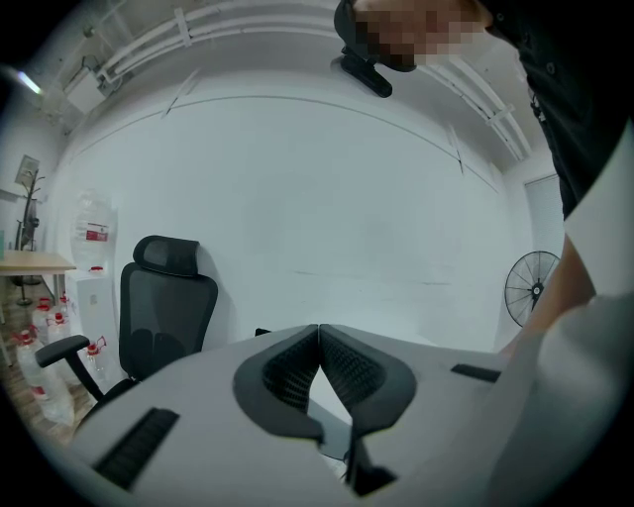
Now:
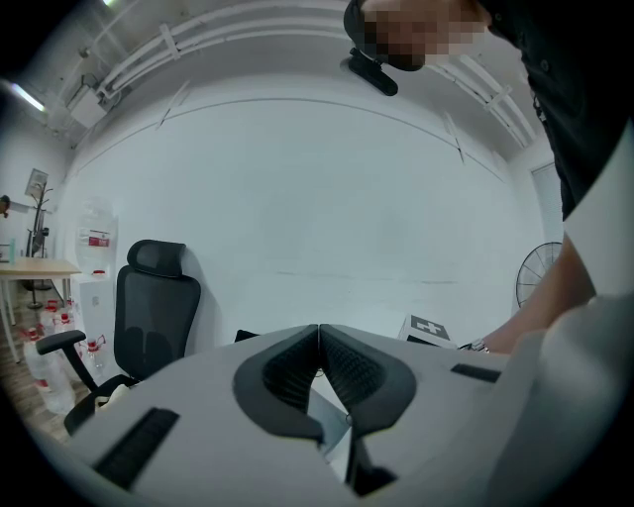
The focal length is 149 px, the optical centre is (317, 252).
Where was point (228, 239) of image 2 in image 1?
[245, 238]
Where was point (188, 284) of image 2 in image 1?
[203, 284]
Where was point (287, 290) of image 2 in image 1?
[305, 290]
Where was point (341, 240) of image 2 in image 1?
[355, 244]
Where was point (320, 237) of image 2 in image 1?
[337, 240]
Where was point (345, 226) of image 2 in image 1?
[359, 231]
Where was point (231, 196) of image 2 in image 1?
[248, 195]
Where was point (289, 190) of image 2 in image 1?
[308, 194]
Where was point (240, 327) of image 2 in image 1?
[257, 326]
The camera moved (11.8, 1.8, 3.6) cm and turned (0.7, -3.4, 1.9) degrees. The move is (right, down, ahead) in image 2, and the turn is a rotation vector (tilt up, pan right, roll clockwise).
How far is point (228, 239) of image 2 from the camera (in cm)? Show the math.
Match in image 1: (245, 238)
Lens distortion: too large to triangulate
Depth by eye ≈ 62.1 cm
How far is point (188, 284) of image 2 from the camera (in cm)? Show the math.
Match in image 1: (203, 284)
Lens distortion: too large to triangulate
Depth by eye ≈ 52.2 cm
